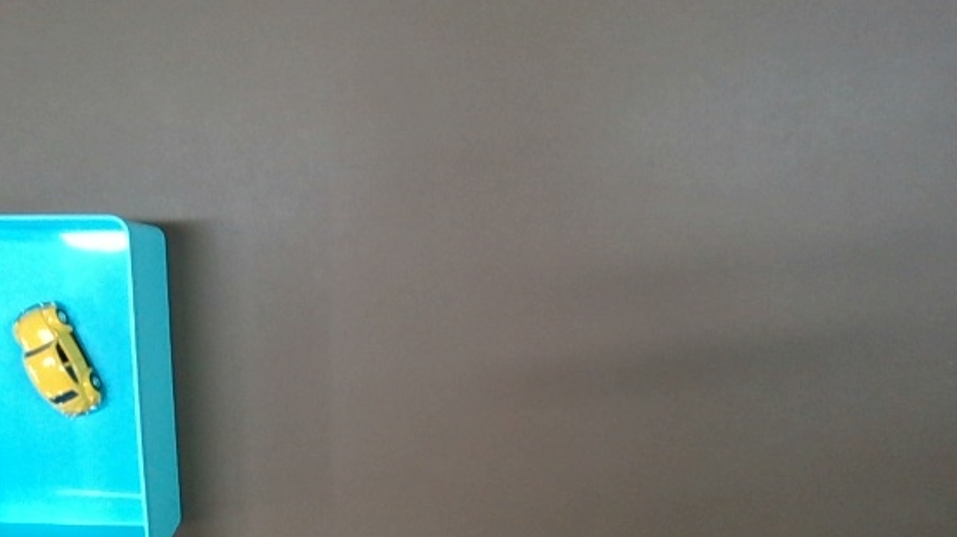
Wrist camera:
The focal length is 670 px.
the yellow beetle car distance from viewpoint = 24.3 inches.
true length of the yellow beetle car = 4.2 inches.
